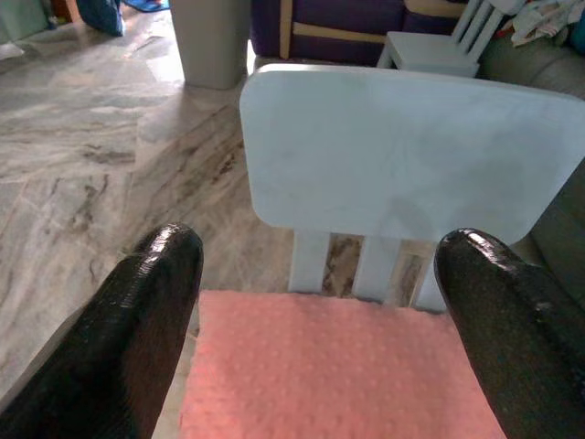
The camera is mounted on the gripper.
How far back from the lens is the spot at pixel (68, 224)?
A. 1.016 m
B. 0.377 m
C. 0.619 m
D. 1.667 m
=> A. 1.016 m
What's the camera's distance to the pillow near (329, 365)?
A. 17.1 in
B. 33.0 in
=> A. 17.1 in
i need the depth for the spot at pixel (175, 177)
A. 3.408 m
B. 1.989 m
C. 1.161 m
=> C. 1.161 m
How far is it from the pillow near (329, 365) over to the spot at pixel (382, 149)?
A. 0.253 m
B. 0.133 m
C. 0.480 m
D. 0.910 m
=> A. 0.253 m
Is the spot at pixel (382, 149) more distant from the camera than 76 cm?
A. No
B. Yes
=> A. No
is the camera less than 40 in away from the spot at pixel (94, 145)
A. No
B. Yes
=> A. No
